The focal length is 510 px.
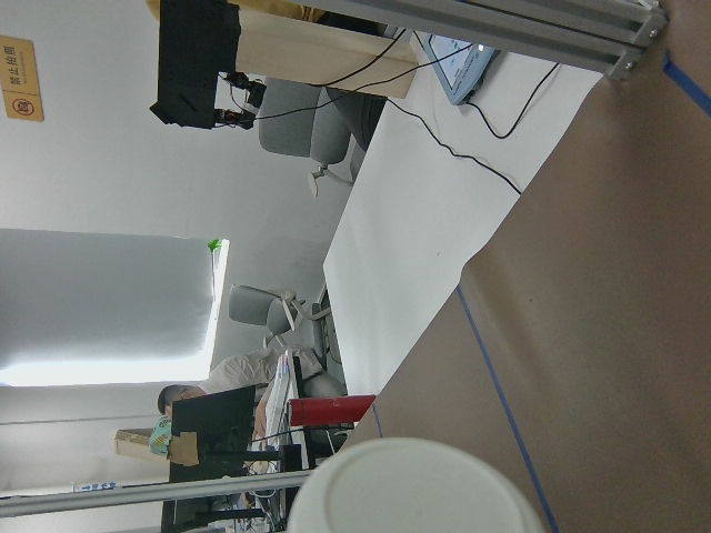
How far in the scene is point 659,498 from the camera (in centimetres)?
45.1

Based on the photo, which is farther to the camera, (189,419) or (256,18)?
(189,419)

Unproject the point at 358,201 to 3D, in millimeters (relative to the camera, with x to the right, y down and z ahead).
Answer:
(4, -182, 1478)

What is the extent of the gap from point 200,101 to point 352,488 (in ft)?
3.681

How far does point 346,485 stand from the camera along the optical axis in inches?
5.08

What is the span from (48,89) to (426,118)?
2.028 m

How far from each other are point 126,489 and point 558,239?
42.92 inches

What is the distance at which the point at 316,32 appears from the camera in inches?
43.15

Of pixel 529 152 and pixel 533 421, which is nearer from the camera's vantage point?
pixel 533 421

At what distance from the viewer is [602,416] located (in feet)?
1.686

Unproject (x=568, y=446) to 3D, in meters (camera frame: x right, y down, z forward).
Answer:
(0.229, 0.197, 0.556)

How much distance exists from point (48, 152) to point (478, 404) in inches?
103.29

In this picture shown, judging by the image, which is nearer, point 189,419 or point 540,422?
point 540,422

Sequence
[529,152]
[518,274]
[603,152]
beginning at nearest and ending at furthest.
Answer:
1. [603,152]
2. [518,274]
3. [529,152]

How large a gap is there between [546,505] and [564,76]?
22.18 inches

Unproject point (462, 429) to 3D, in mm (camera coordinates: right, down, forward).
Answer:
(155, 240, 750)

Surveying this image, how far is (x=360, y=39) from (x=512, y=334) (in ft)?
2.587

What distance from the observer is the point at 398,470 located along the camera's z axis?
132mm

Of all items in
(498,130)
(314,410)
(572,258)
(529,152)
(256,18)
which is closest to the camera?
(572,258)

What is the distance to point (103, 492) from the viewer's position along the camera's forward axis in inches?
44.95

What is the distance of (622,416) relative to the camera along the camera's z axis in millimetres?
491

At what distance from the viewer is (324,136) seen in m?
2.309

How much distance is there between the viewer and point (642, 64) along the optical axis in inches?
18.84
